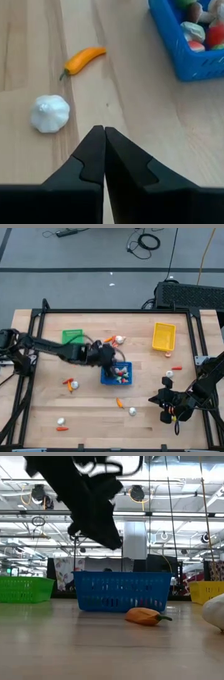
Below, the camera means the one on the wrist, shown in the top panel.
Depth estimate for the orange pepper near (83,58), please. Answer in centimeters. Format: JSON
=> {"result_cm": 25.2}
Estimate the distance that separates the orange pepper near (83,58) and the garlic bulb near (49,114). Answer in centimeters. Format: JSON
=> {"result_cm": 7.8}
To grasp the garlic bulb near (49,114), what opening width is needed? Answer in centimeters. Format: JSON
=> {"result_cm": 3.5}
